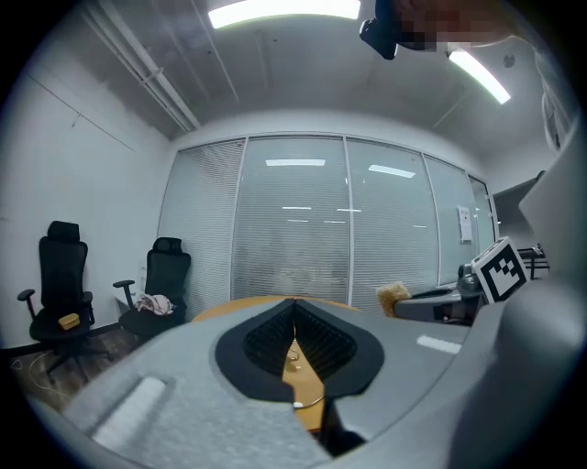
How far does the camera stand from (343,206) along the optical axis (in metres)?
1.229

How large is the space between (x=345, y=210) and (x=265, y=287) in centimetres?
101.0

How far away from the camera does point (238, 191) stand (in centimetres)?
132.1

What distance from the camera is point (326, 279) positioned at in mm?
1149

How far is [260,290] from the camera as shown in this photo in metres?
1.176

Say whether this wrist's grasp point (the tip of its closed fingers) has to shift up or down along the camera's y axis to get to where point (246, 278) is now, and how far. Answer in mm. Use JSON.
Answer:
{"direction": "down", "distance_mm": 389}

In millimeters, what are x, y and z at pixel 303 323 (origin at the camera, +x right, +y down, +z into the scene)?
(8, 72, 95)

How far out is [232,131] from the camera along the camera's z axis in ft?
4.744

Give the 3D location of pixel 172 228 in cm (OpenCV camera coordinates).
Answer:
(-140.8, -2.9, 132.5)

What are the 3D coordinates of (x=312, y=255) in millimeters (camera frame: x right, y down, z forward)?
(168, 211, 1189)

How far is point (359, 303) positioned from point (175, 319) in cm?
170.0

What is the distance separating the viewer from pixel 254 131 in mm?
1420

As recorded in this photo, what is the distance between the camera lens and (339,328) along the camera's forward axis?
0.209 ft

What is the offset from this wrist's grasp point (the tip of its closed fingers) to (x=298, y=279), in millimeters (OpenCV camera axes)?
(40, 374, 1057)

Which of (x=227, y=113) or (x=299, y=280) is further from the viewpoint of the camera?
(x=227, y=113)

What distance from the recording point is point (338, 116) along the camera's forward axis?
54.80 inches

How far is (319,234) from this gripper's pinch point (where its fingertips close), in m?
1.122

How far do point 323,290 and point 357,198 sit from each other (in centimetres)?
90.8

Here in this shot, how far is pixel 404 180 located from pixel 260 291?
187.6 cm

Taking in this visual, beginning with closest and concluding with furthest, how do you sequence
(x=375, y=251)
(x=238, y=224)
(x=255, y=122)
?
(x=375, y=251) → (x=238, y=224) → (x=255, y=122)

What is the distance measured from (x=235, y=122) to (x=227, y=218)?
1330mm

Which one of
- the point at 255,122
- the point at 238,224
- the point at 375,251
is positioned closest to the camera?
the point at 375,251

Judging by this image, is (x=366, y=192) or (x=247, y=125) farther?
(x=247, y=125)

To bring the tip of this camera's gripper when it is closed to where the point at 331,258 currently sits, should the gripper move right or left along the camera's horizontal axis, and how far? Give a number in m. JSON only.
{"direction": "right", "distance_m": 0.328}

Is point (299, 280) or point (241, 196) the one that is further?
point (241, 196)

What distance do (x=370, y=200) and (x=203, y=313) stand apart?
1.567 m

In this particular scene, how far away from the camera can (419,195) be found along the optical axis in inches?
46.98
